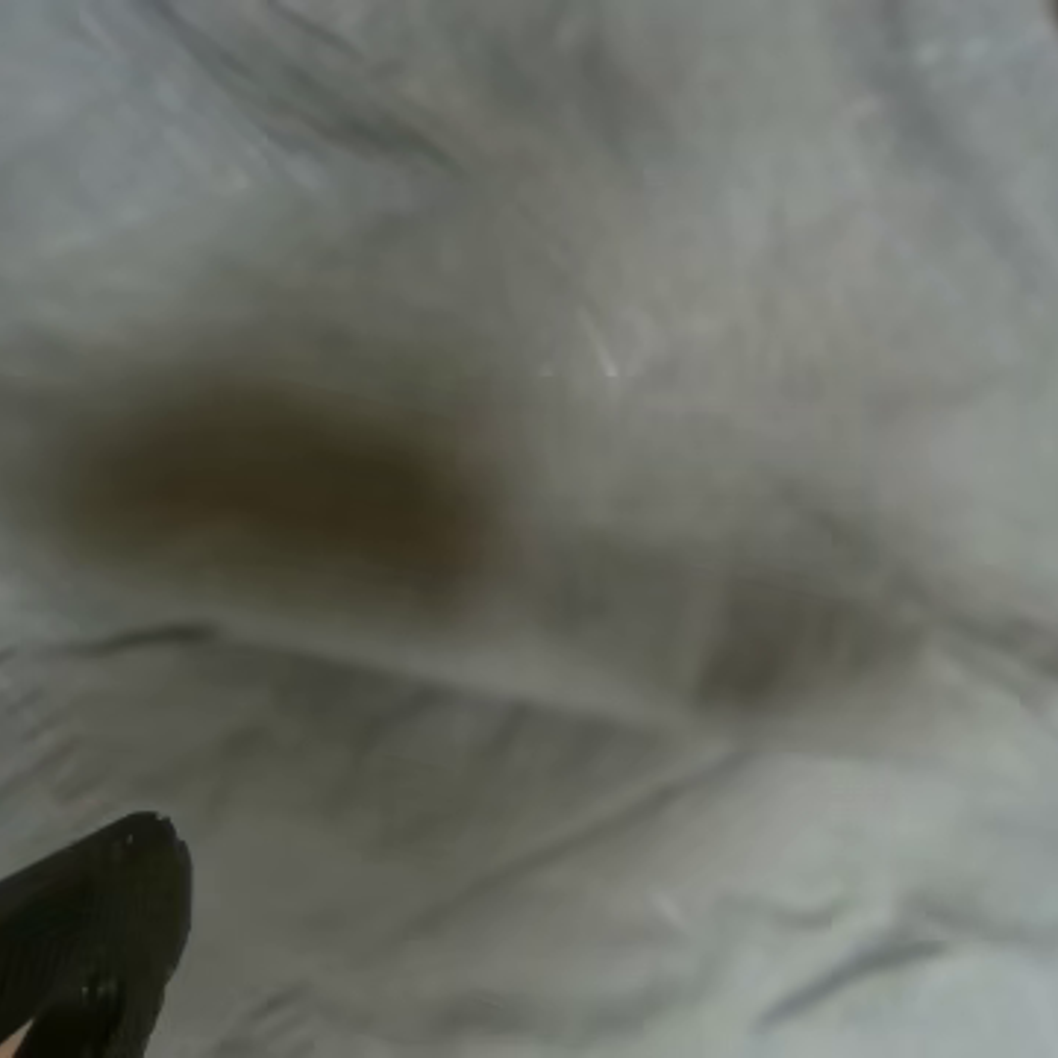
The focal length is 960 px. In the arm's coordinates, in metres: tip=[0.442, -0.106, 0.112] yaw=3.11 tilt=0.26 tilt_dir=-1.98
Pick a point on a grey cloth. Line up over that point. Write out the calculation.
Grey cloth: at (595, 459)
Where the gripper would land: (592, 570)
Error right in the picture ≈ 0.000 m
Error up in the picture ≈ 0.024 m
Picture right, in the arm's axes = (cos(yaw), sin(yaw)) = (cos(3.11), sin(3.11)) = (-1.000, 0.032)
Picture up, in the arm's axes = (-sin(yaw), cos(yaw)) = (-0.032, -1.000)
Move = error right × picture right + error up × picture up = 0.000 × (-1.000, 0.032) + 0.024 × (-0.032, -1.000) = (-0.001, -0.024) m
Target = tip + move = (0.442, -0.106) + (-0.001, -0.024) = (0.441, -0.130) m
Distance to move = √((-0.001)² + (-0.024)²) = 0.024 m
Lined up to begin with (within 0.02 m)? 0.024 ≥ 0.02, so no
